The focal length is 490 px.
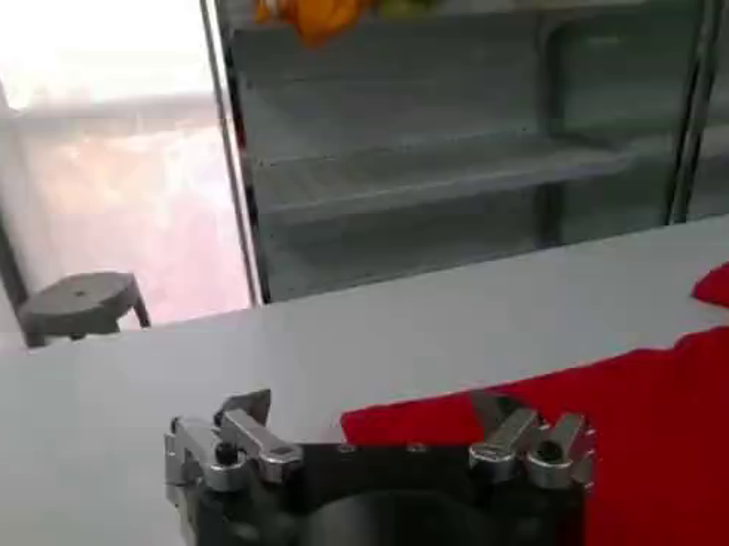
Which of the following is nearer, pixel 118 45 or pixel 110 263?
pixel 118 45

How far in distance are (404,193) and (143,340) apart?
72.9 cm

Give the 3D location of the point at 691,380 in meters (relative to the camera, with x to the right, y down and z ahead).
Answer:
(0.203, 0.067, 0.311)

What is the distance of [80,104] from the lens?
130.0 centimetres

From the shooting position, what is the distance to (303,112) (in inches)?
50.04

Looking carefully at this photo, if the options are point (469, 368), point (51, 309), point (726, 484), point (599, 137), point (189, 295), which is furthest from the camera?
point (189, 295)

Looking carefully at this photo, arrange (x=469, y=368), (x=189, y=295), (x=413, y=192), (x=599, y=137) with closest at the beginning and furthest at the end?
(x=469, y=368), (x=413, y=192), (x=599, y=137), (x=189, y=295)

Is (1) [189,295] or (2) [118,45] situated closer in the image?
(2) [118,45]

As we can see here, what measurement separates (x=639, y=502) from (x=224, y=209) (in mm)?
1404

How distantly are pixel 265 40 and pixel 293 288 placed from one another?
651mm

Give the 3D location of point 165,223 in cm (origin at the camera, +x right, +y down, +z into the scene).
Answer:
(-60.3, -15.1, 145.8)

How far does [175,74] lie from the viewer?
131.7cm

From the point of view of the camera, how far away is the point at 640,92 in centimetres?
153.0

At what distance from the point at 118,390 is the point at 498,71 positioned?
4.435 ft

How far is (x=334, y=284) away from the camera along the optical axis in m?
1.446

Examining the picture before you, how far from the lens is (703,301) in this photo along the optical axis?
0.411 meters

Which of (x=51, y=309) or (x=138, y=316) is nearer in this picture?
(x=51, y=309)

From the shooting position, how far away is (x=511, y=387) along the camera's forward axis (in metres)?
0.317

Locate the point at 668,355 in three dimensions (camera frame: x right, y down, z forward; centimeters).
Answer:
(20.3, 5.5, 33.4)

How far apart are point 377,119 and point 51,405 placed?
1158 millimetres

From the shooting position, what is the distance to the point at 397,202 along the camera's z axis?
3.436 feet

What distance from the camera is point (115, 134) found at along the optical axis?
1341 mm

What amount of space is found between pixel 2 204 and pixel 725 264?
163.5 centimetres
